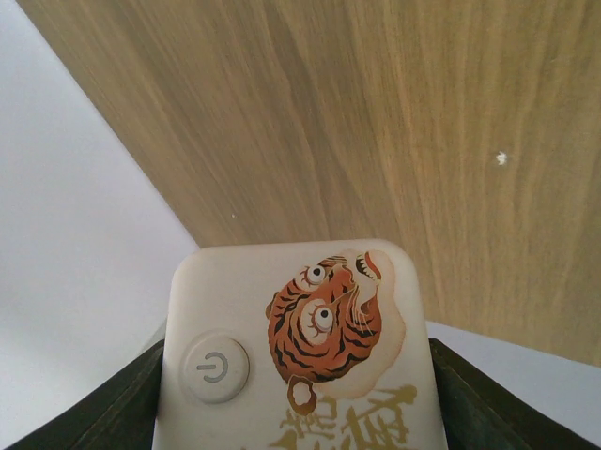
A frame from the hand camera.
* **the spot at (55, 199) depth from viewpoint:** 19.6 cm
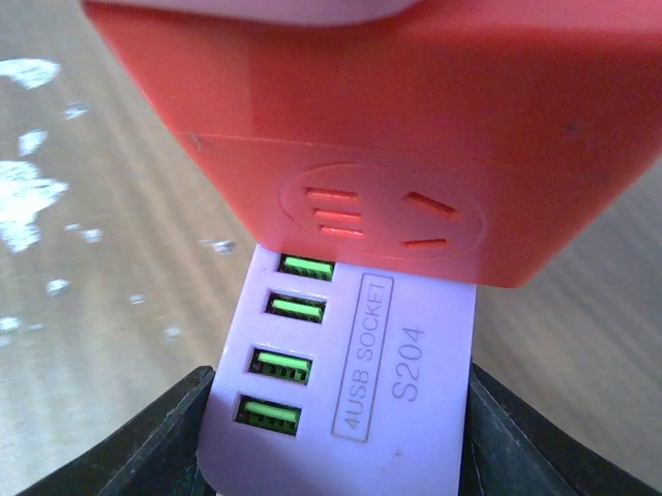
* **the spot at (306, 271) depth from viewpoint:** 8.5 cm
